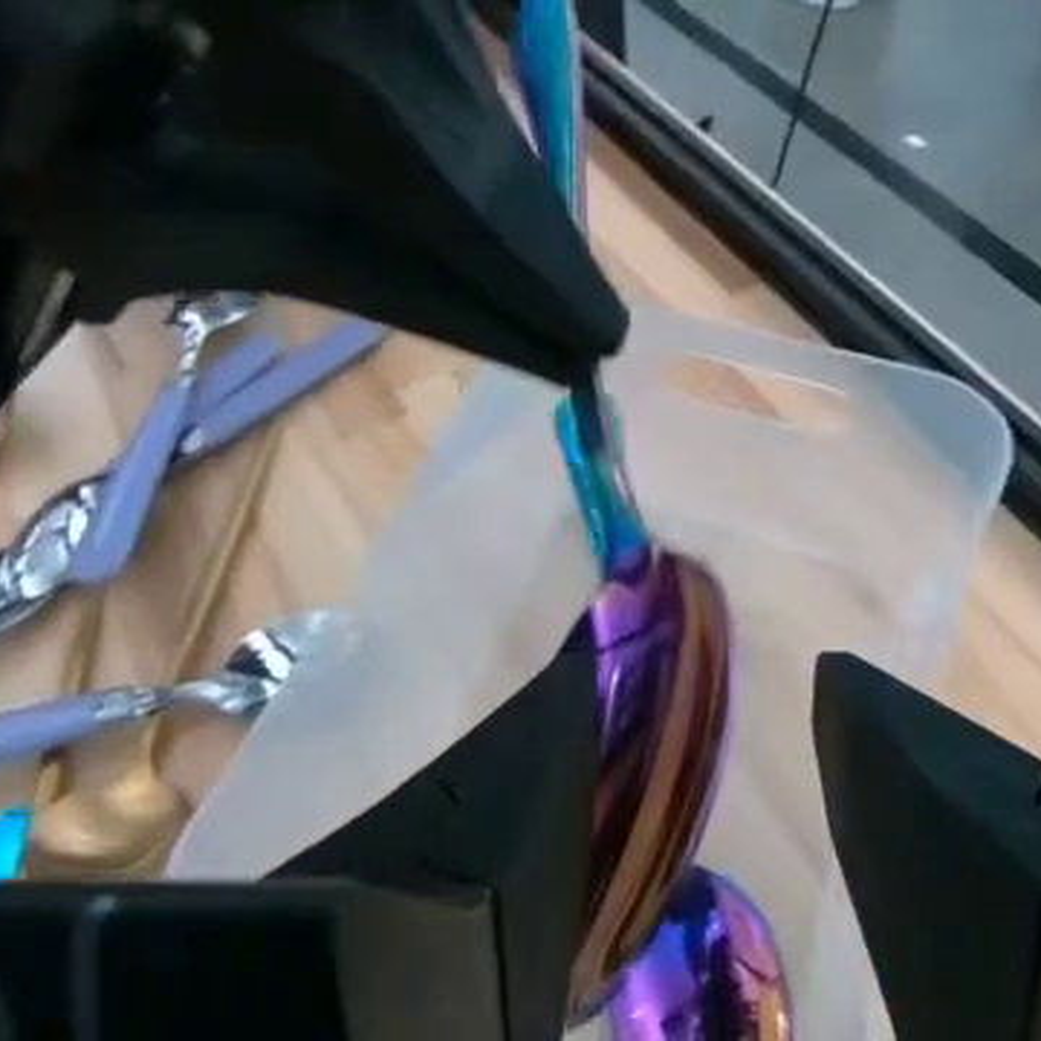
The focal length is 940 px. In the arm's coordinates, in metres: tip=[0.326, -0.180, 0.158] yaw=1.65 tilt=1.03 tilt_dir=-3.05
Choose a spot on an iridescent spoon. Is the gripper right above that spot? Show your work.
Iridescent spoon: pixel (704, 993)
Spot straight below the gripper: (719, 740)
Offset right in the image ≈ 0.002 m
Offset up in the image ≈ -0.004 m
Image right, in the arm's axes = (cos(yaw), sin(yaw)) = (cos(1.65), sin(1.65)) = (-0.079, 0.997)
Image up, in the arm's axes = (-sin(yaw), cos(yaw)) = (-0.997, -0.079)
Move = offset right * image right + offset up * image up = 0.002 * (-0.079, 0.997) + (-0.004) * (-0.997, -0.079) = (0.004, 0.002) m
Target = tip + move = (0.326, -0.180) + (0.004, 0.002) = (0.330, -0.178) m
Distance to move = sqrt(0.004^2 + 0.002^2) = 0.004 m
Lined up (within 0.02 m)? 0.004 < 0.02, so yes
